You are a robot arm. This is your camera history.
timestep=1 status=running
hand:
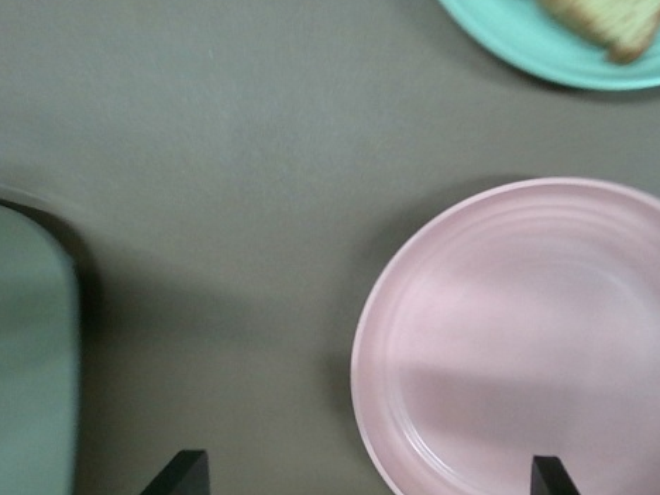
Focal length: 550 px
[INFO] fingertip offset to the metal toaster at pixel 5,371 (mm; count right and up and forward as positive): [-163, +16, +71]
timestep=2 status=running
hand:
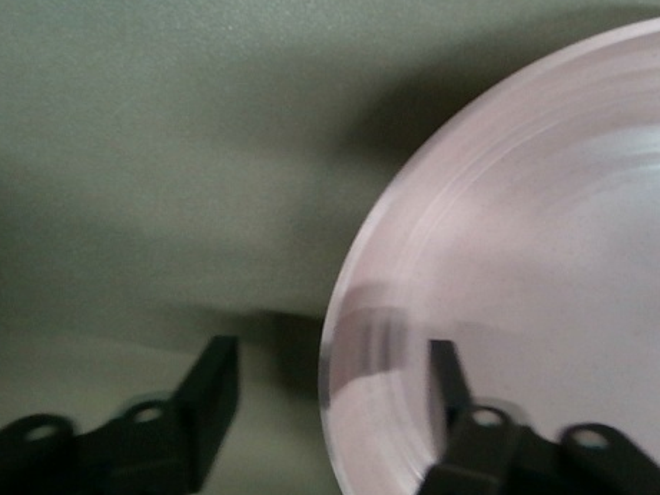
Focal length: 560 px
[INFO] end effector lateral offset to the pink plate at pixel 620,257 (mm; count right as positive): +85
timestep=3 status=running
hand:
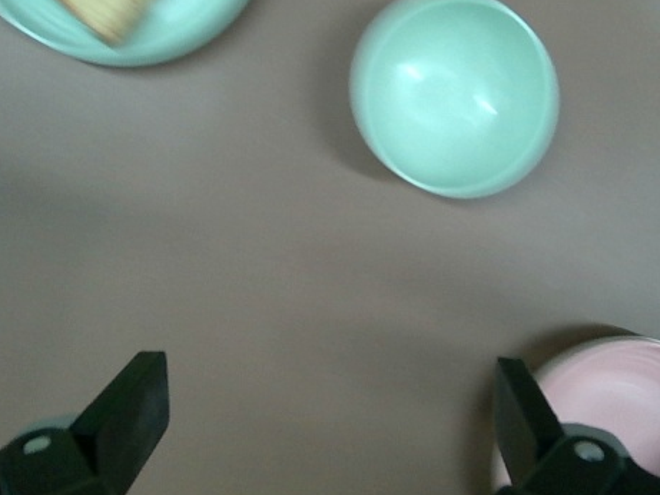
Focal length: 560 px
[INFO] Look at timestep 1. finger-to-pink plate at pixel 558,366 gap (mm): 157
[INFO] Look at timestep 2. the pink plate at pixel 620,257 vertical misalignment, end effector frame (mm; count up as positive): +39
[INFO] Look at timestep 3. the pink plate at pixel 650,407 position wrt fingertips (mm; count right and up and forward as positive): [+229, -139, +250]
